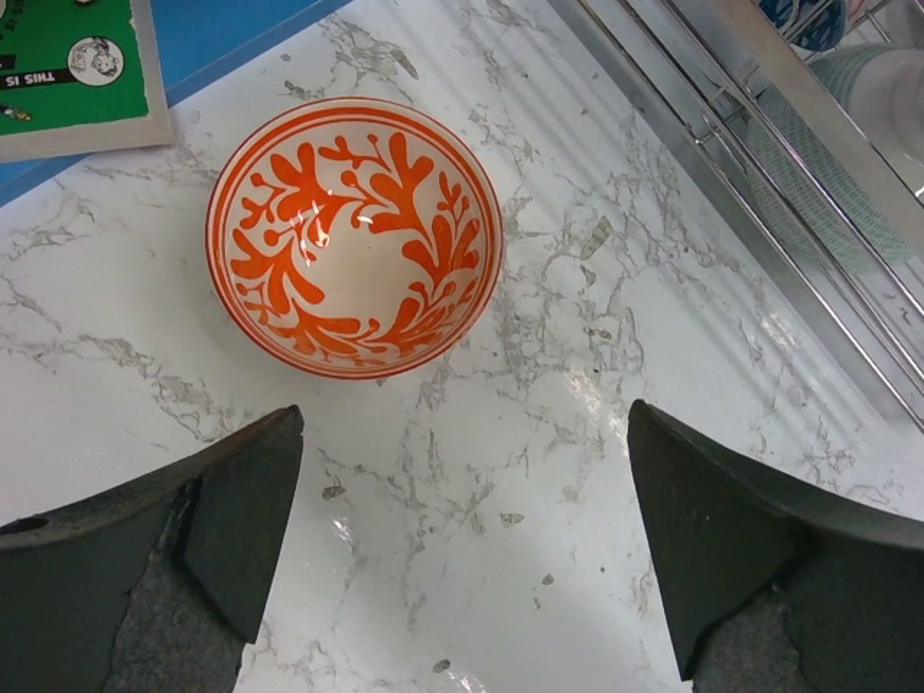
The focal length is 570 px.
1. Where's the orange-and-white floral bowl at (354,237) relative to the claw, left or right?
left
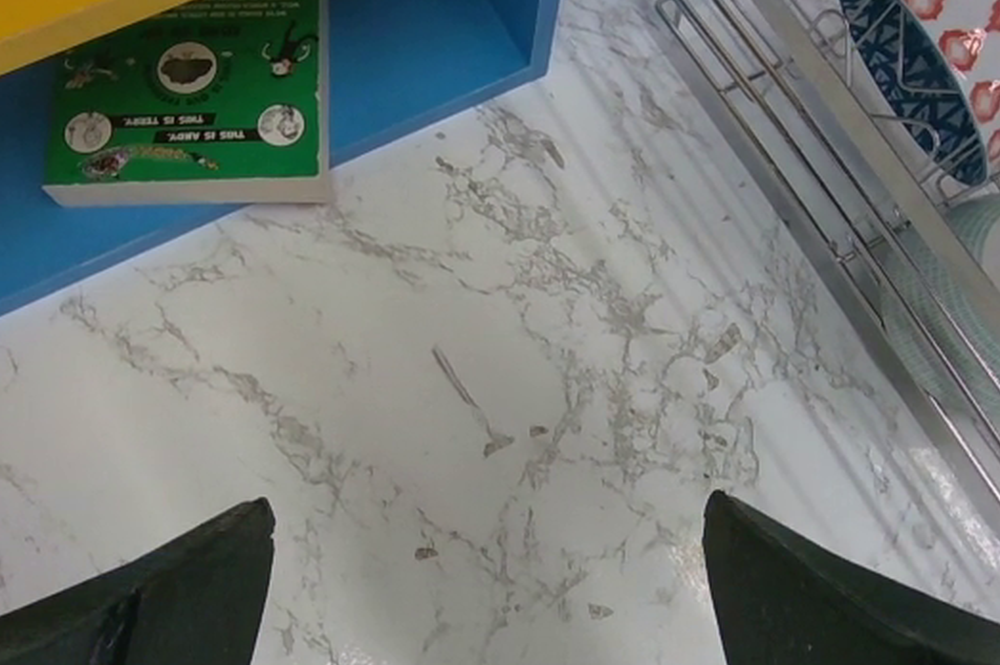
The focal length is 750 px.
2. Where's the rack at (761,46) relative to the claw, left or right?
right
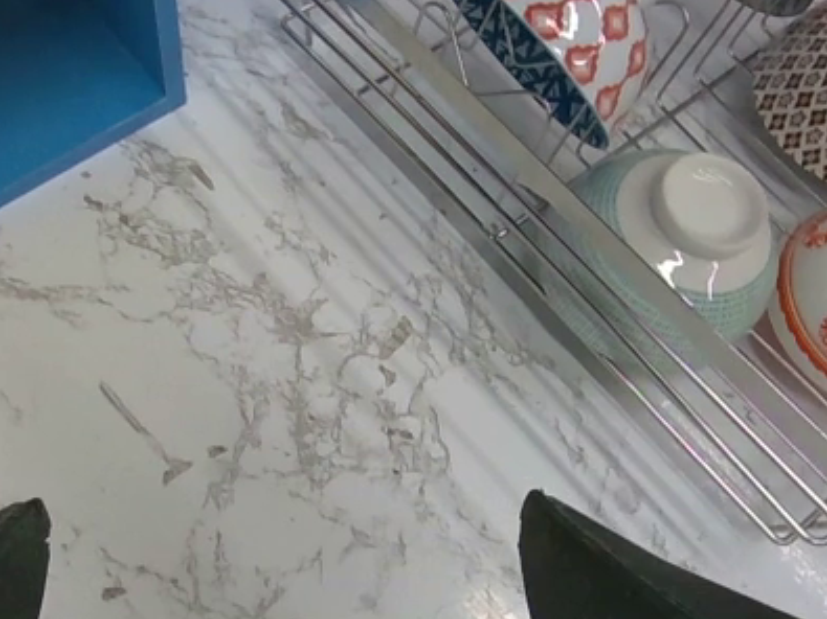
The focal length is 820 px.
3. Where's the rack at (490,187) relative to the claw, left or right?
right
